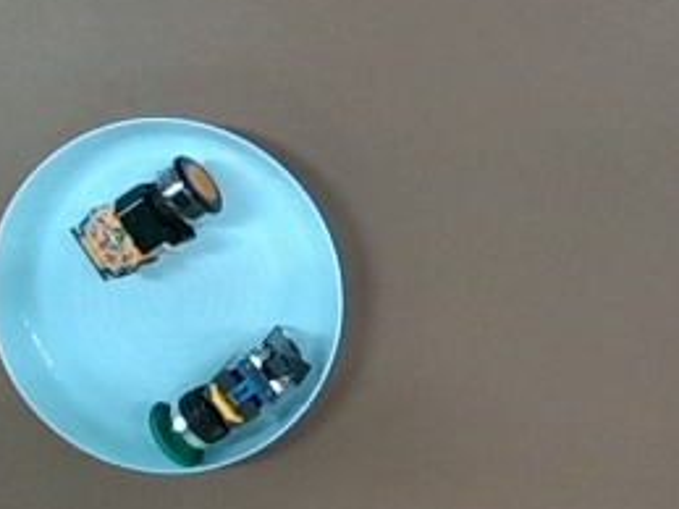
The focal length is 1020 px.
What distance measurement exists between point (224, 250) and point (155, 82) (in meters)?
0.095

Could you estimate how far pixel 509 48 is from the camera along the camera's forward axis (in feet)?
1.675

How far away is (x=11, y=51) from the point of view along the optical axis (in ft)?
1.847

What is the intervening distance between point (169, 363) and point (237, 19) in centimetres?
18.6

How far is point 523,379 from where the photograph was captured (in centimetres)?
53.2

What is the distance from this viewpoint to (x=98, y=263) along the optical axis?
0.537m

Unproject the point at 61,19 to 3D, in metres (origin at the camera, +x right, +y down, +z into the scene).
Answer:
(-0.143, -0.124, 0.555)

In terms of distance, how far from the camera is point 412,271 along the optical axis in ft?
1.759

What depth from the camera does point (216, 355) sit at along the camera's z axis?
1.842 ft

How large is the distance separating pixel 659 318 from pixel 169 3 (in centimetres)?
30.3

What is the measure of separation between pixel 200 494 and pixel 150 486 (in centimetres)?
2.8

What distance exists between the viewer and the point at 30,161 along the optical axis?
1.869 feet

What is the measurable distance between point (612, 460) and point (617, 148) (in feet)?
0.542

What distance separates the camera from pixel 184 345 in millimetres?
564

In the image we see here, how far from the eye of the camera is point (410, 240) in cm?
53.4

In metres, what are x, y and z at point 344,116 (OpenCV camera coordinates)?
(0.004, -0.072, 0.532)

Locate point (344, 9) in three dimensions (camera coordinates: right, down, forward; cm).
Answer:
(0.3, -12.7, 52.5)

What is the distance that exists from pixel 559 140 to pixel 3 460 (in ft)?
1.144
